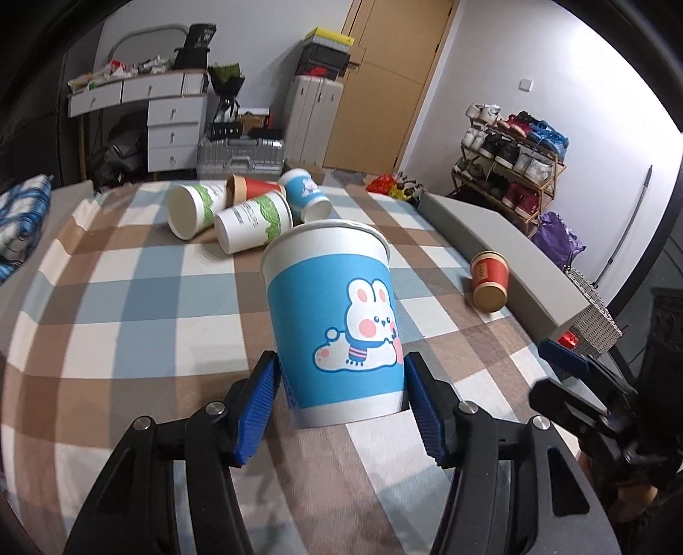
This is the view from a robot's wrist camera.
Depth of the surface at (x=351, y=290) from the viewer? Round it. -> Looks like 10 centimeters.
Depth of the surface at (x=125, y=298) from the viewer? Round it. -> Looks like 20 centimeters.
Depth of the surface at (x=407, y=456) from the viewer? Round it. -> Looks like 18 centimeters.
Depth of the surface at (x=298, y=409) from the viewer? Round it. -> Looks like 9 centimeters.
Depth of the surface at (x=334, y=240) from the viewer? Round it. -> Looks like 11 centimeters.
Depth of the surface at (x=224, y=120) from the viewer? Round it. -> Looks like 107 centimeters.
